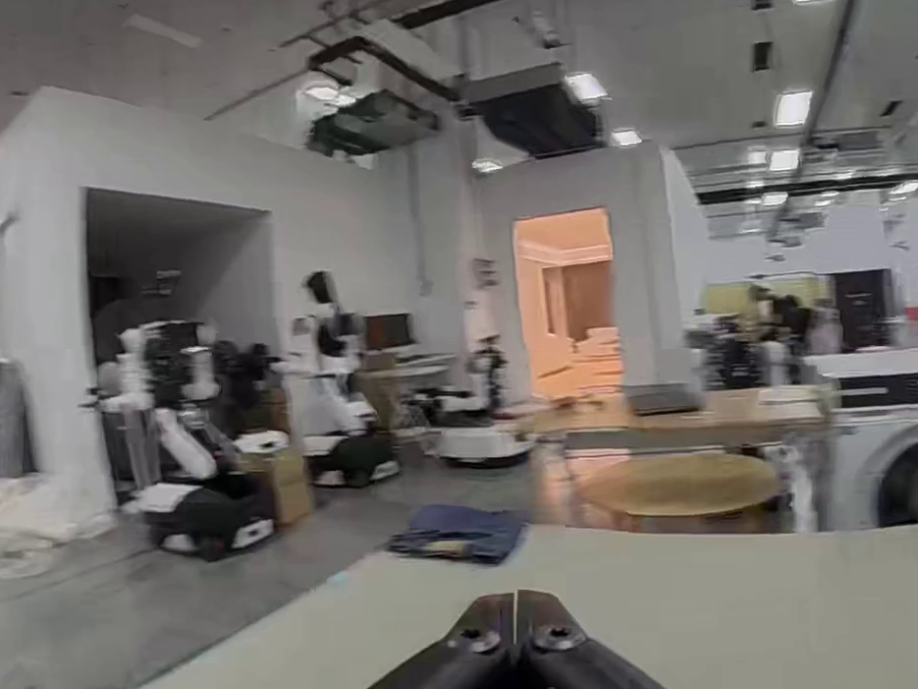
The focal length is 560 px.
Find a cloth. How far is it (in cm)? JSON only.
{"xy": [466, 535], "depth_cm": 116.6}
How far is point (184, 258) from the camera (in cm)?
542.5
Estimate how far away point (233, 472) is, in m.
2.80
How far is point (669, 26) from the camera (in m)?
7.03
